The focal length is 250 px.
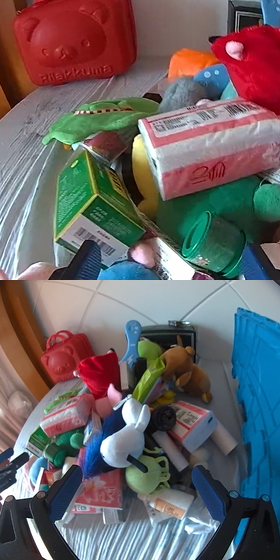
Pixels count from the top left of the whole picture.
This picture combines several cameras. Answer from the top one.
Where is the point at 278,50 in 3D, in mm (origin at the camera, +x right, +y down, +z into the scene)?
(141, -100, 224)

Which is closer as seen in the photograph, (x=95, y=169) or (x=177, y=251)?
(x=177, y=251)

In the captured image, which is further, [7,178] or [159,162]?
[7,178]

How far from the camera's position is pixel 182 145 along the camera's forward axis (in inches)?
7.24

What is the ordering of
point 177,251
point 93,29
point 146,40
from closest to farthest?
point 177,251 → point 93,29 → point 146,40

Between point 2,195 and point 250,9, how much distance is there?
23.85 inches

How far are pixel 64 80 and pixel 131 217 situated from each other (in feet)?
1.696

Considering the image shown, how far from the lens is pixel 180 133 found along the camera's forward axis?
0.641ft

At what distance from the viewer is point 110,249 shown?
184 millimetres

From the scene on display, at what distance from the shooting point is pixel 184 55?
1.600ft

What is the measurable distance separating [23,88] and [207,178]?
724 mm

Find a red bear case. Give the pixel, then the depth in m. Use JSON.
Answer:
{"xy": [76, 35], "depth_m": 0.523}

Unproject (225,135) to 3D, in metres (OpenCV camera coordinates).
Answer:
(0.065, -0.004, 0.184)

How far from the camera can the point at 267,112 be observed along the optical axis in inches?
7.82

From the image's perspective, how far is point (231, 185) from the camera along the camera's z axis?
199mm

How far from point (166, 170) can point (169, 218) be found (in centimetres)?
5.4

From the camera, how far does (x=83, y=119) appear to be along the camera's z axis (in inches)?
13.63

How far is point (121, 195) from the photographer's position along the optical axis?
0.230 m
